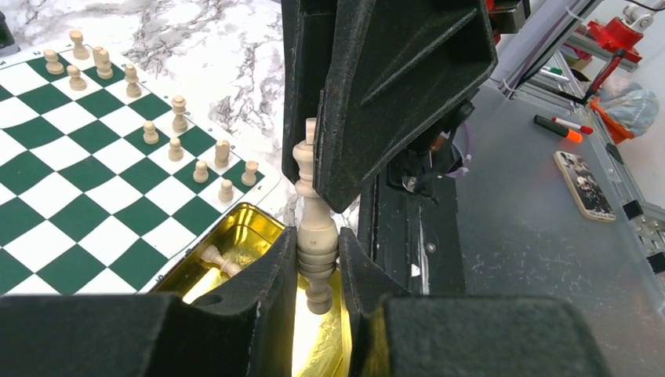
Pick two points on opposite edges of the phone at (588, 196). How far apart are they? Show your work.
True size: about 15.0 cm
Edge pixels: (565, 152), (602, 221)
Size in the image = sqrt((602 - 565)^2 + (221 - 152)^2) = 78 px
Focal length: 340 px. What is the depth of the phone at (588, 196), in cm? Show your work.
Depth = focal length * true size / size in the image = 340 * 15.0 / 78 = 65.4 cm
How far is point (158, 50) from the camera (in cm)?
48.0
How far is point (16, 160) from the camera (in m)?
0.33
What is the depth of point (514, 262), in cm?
47.8
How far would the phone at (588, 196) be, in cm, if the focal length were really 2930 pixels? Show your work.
Depth = focal length * true size / size in the image = 2930 * 15.0 / 78 = 563.5 cm
